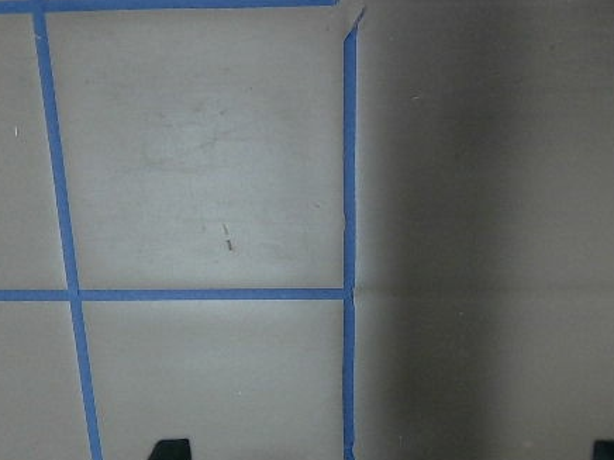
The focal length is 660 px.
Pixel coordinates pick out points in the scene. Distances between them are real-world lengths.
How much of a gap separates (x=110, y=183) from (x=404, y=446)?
0.350 meters

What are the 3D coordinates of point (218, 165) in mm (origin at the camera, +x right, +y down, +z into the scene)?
(-71, -52, 538)

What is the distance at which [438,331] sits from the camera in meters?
0.567

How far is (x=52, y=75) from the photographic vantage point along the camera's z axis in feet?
1.726

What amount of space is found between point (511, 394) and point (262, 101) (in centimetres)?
33.5

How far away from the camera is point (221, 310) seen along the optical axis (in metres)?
0.573

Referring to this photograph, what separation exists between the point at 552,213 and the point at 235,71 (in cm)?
27.9

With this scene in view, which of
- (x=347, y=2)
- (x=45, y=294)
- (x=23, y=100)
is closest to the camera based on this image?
(x=347, y=2)

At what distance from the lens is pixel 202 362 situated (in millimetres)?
588

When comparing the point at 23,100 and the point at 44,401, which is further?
the point at 44,401

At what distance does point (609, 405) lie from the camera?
0.577 meters

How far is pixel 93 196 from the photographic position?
21.73 inches

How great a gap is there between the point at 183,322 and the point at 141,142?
0.522 ft

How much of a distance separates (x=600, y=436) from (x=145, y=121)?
485 mm

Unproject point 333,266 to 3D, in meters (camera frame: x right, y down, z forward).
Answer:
(0.022, 0.031, 0.556)

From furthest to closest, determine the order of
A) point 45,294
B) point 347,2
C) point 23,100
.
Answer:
point 45,294 → point 23,100 → point 347,2

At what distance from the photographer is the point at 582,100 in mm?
507

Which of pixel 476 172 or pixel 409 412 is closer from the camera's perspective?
pixel 476 172

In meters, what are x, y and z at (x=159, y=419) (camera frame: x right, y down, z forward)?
(-0.135, 0.175, 0.606)

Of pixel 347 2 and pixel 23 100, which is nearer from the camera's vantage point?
pixel 347 2

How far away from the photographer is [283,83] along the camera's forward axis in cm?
51.8

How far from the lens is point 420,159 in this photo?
52.8cm

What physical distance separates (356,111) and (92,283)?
0.269 metres
